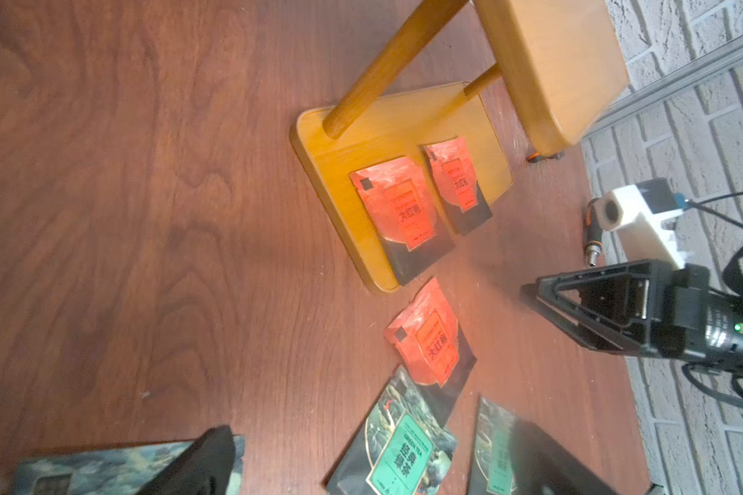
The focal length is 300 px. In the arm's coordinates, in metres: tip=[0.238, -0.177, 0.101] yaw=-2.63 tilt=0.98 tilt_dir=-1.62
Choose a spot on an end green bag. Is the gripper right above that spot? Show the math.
End green bag: pixel (70, 481)
Spot straight below the gripper: (269, 405)
Gap right in the image ≈ -0.075 m
Gap up in the image ≈ -0.020 m
Image right, in the arm's axes = (cos(yaw), sin(yaw)) = (cos(-2.63), sin(-2.63)) = (-0.872, -0.490)
Image up, in the arm's axes = (-sin(yaw), cos(yaw)) = (0.490, -0.872)
Move = gap right × image right + gap up × image up = -0.075 × (-0.872, -0.490) + (-0.020) × (0.490, -0.872) = (0.056, 0.054) m
Goal = tip + move = (0.238, -0.177) + (0.056, 0.054) = (0.294, -0.123) m
Length of the move = √(0.056² + 0.054²) = 0.078 m
Lined up (within 0.02 m)? 0.078 ≥ 0.02, so no
